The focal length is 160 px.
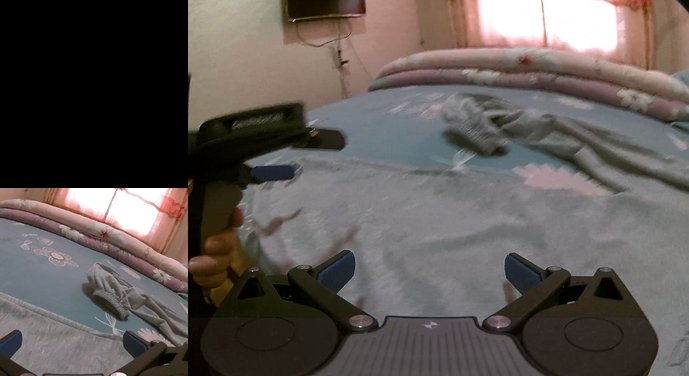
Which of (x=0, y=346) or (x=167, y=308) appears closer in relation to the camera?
(x=0, y=346)

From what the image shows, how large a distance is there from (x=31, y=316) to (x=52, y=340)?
0.05 metres

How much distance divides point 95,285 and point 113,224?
223.0 centimetres

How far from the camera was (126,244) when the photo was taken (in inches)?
40.56

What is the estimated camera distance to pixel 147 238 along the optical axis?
2.41 meters

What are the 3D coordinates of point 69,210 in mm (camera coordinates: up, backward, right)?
(1184, -2326, -372)

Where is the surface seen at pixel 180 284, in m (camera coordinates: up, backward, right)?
(-0.002, -1.067, 0.670)

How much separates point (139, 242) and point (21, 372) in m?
1.11

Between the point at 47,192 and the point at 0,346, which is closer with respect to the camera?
the point at 0,346

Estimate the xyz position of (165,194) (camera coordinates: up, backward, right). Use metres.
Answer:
(1.483, -2.129, 1.264)

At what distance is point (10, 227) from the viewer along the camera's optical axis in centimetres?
72.4

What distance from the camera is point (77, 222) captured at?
1.01 m

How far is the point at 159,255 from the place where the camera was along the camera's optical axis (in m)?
1.07

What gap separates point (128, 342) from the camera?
0.12 metres

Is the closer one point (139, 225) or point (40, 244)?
point (40, 244)

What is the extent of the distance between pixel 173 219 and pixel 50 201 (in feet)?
6.77

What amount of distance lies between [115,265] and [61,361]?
0.72 metres

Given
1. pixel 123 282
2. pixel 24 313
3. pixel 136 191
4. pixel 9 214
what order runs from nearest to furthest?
1. pixel 24 313
2. pixel 123 282
3. pixel 9 214
4. pixel 136 191

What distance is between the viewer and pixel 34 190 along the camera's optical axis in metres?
2.18

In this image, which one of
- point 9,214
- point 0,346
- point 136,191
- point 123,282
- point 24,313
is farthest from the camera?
point 136,191

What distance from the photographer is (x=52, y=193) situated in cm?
222.3

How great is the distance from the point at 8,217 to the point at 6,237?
1.915ft

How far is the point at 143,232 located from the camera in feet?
7.82
